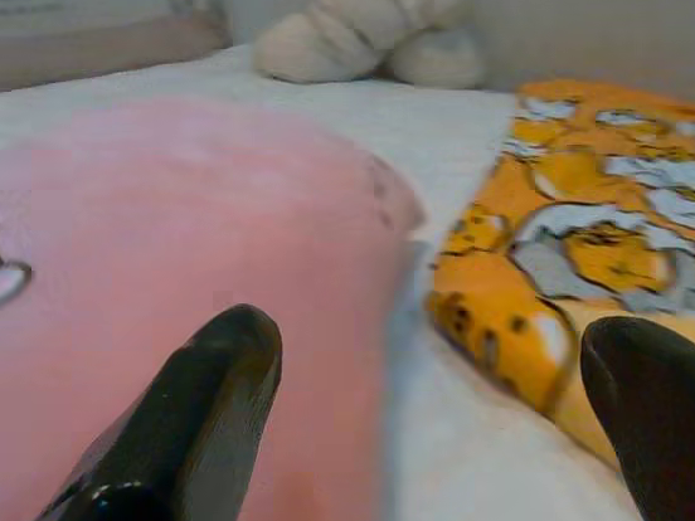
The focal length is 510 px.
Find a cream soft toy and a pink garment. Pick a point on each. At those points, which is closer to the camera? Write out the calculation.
Cream soft toy: at (350, 32), depth ~ 97.4 cm
Pink garment: at (155, 215), depth ~ 20.3 cm
Depths: 20.3 < 97.4
Answer: pink garment
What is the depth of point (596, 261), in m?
0.438
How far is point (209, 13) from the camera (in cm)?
117.0
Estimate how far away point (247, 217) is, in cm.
22.0
